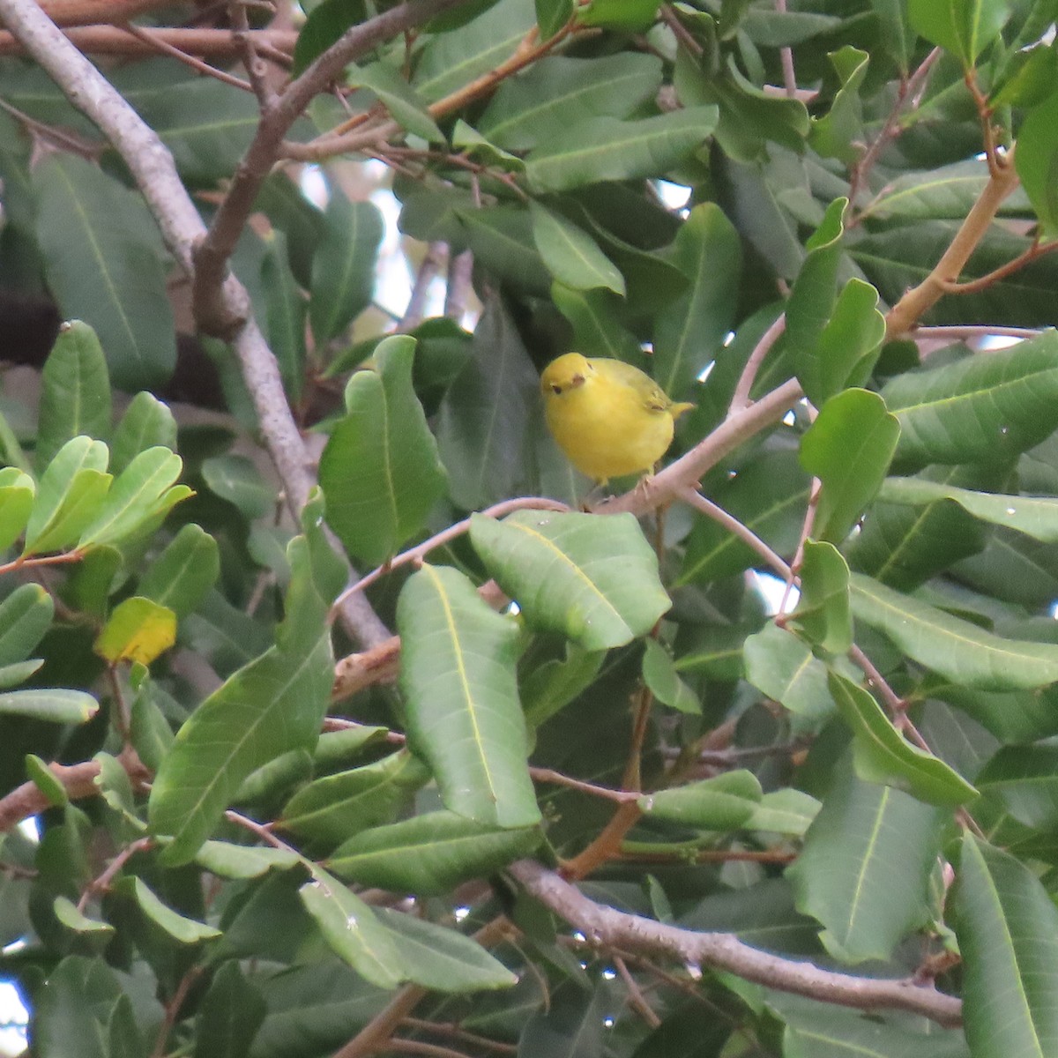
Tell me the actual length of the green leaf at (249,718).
The span of the green leaf at (249,718) along its longest direction is 6.4 in.
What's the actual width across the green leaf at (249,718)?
Edge to edge, the green leaf at (249,718) spans 2.1 in.
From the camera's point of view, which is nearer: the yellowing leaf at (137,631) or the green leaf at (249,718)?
Of the two, the yellowing leaf at (137,631) and the green leaf at (249,718), the one nearest the camera is the green leaf.
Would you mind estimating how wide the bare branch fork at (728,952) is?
The bare branch fork at (728,952) measures 0.7 in across.
